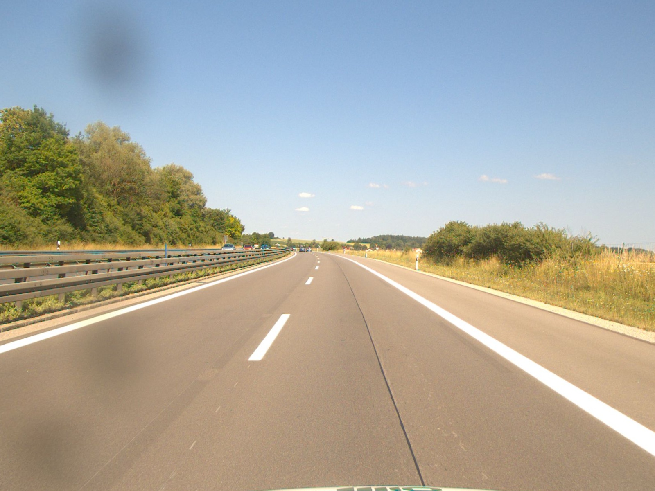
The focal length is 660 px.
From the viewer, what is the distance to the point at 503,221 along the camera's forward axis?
4034cm

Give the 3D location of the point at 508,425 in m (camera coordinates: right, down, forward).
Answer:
(1.57, 1.49, 5.69)

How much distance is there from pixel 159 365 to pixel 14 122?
62.5m

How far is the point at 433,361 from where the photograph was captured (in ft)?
28.8

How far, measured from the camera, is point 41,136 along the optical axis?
198 feet

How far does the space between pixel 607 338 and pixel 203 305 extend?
975 cm

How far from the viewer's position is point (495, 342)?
1071 centimetres

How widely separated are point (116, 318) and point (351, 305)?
243 inches

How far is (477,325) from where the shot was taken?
13033 mm

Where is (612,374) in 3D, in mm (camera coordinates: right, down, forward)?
(3489, 1507, 7982)

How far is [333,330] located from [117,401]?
19.4 ft

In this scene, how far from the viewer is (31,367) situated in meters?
8.17

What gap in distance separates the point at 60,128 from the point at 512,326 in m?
57.4

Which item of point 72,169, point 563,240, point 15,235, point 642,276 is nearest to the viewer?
point 642,276

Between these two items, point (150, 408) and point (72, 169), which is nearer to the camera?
point (150, 408)

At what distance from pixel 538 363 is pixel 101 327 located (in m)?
7.65

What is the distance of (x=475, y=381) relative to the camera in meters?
7.54

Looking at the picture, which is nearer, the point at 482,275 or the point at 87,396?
the point at 87,396

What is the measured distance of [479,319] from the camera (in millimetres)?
13993

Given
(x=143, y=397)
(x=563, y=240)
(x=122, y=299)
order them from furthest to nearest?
(x=563, y=240)
(x=122, y=299)
(x=143, y=397)

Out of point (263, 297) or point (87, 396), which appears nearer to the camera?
point (87, 396)

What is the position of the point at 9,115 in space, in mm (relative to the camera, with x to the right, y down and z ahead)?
(-30144, -11813, 63993)

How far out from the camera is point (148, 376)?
25.5 ft
